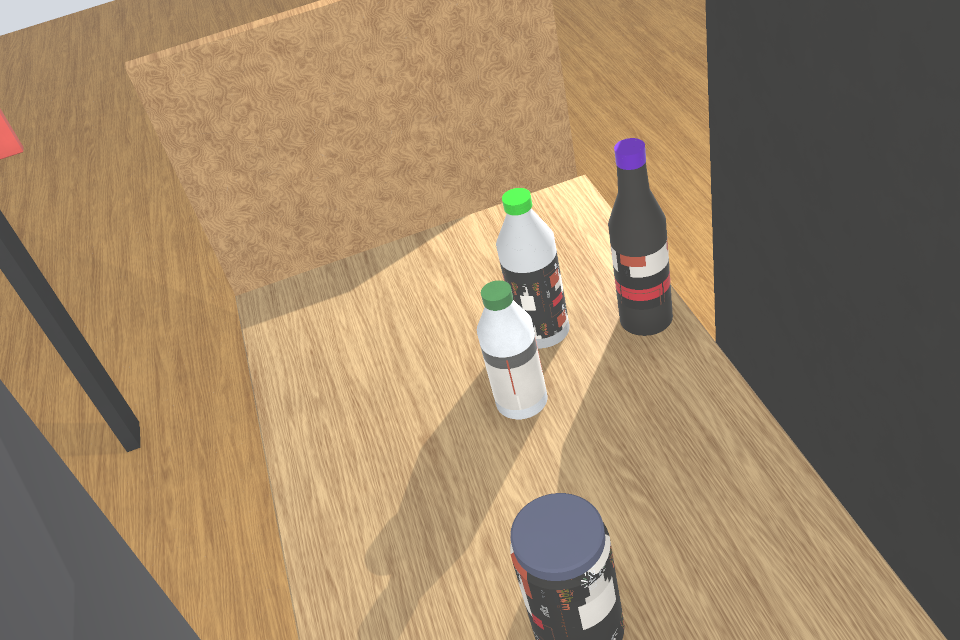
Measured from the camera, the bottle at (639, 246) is 0.974 meters away.
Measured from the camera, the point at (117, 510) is 2.279 meters away.
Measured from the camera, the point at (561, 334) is 1.074 meters away.
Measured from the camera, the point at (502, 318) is 0.923 meters away.
